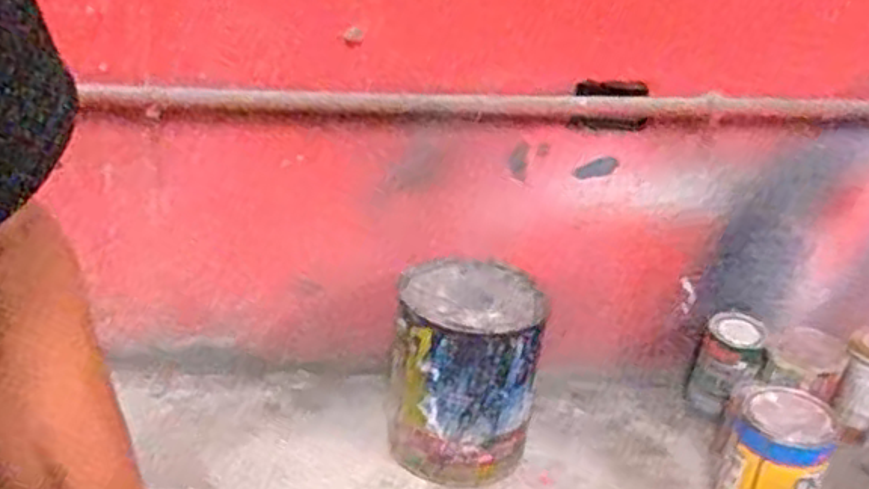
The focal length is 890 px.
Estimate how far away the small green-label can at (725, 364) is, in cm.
115.6
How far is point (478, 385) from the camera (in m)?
0.960
